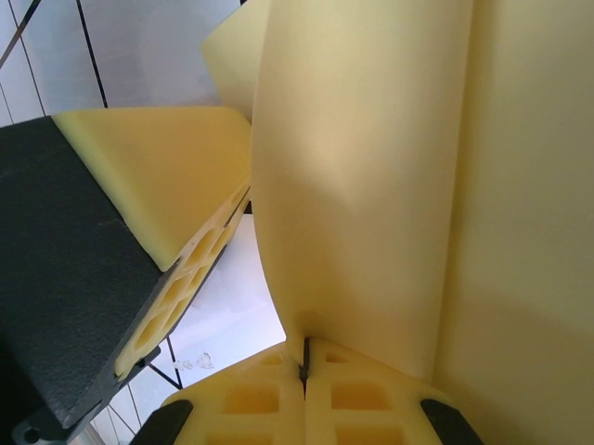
How much distance separates the camera from point (224, 302) (centimetres)?

It's about 13.2 centimetres away.

How much distance separates the camera from the paper at (372, 186) (centimetres)?

It's about 7.3 centimetres away.

How much distance separates the camera from point (210, 332) (centimetres)?

It's about 14.7 centimetres away.

How much distance separates the camera from point (101, 155) (centimetres)?

It's about 6.6 centimetres away.

How much distance separates the camera from point (18, 51) (centimetres)?

It's about 22.4 centimetres away.

How much distance separates the camera from point (308, 57) (centimetres)?

It's about 7.4 centimetres away.

